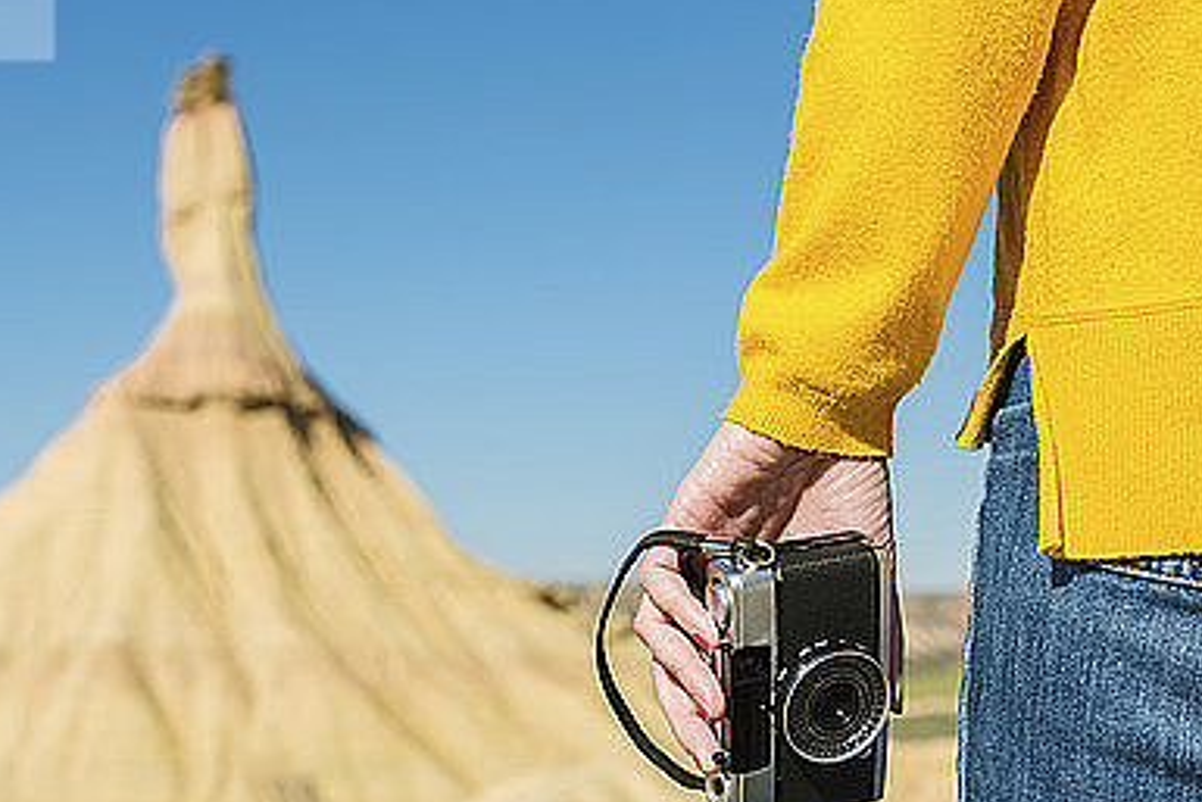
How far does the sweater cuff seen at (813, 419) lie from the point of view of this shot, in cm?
The depth is 116.8 cm.
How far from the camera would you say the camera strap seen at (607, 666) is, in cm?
About 131.9 cm.
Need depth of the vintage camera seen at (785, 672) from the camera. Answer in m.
Depth: 1.227 m.
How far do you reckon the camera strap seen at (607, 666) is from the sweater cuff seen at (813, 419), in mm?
Somewhere around 210 mm.
